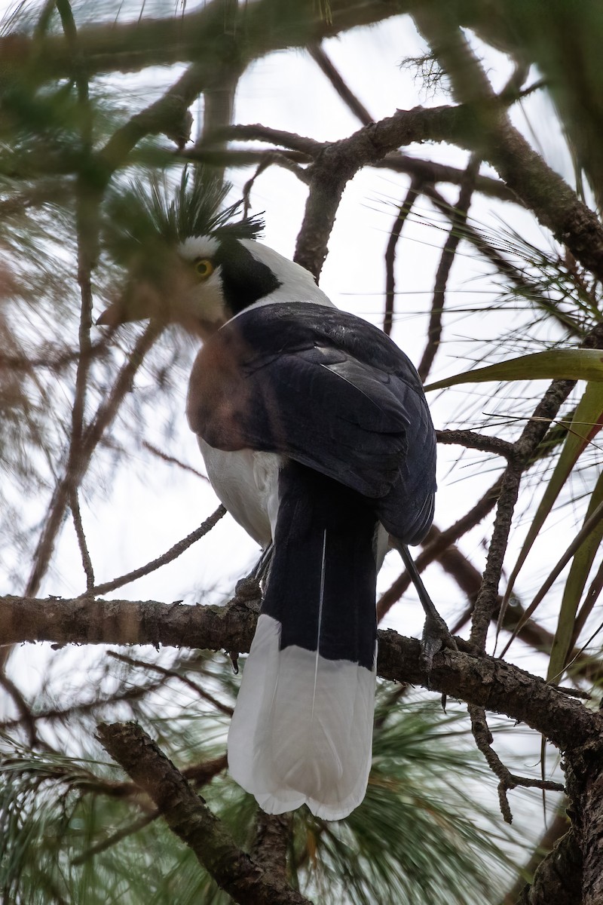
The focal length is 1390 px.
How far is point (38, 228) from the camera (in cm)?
41.0
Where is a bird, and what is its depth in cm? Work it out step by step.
Position in the image: (291, 480)
Edges: (218, 185), (359, 801)
Apparent size = √((359 - 218)² + (801 - 185)²) = 632 px
True size ≈ 30.0 cm
Distance from the camera = focal length × true size / apparent size = 1390 × 30.0 / 632 = 66.0 cm
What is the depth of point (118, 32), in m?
0.41
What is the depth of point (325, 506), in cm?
69.2
